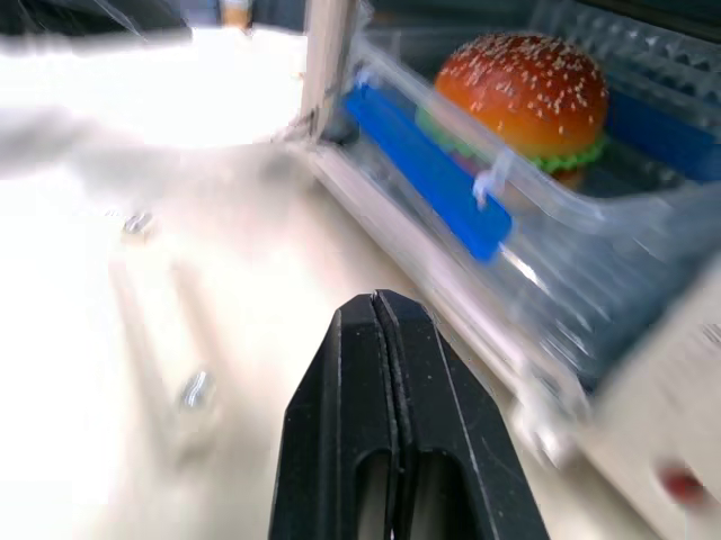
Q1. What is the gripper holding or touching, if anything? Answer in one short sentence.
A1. The gripper isn't holding or touching anything.

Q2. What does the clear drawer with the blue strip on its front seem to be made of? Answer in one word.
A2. Plastic

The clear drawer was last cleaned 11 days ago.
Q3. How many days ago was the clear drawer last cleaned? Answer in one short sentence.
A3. The clear drawer was last cleaned 11 days ago.

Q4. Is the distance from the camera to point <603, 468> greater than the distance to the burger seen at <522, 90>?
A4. No

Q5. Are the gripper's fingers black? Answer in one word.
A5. Yes

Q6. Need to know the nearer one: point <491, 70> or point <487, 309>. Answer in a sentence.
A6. When point <491, 70> and point <487, 309> are compared by distance to the camera, the closer is point <487, 309>.

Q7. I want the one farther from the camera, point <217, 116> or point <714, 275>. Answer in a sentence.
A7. As for point <217, 116> and point <714, 275>, the farther away is point <217, 116>.

